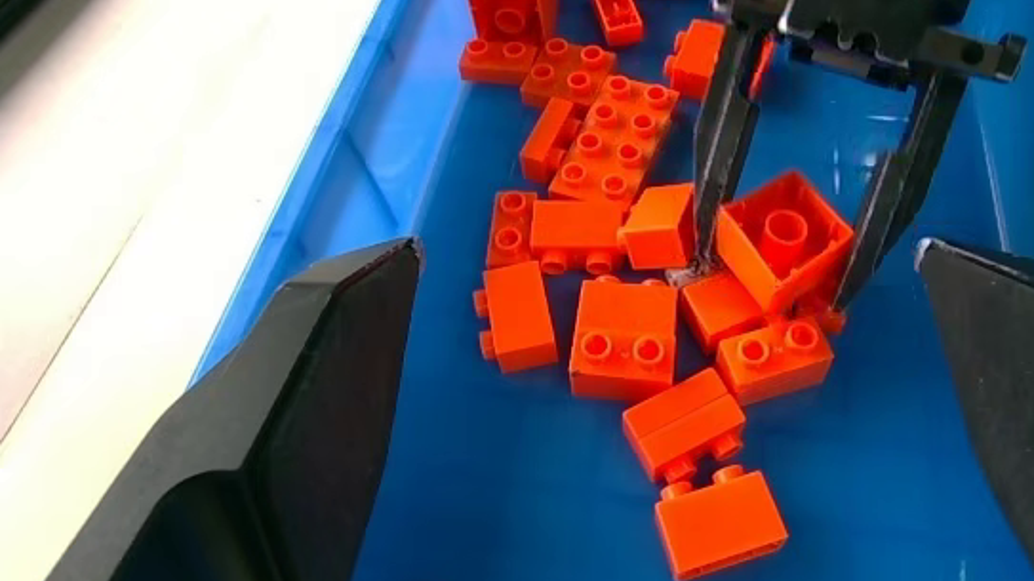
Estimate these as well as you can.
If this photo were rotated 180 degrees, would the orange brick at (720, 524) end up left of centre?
yes
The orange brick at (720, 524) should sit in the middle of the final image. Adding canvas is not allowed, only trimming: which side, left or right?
left
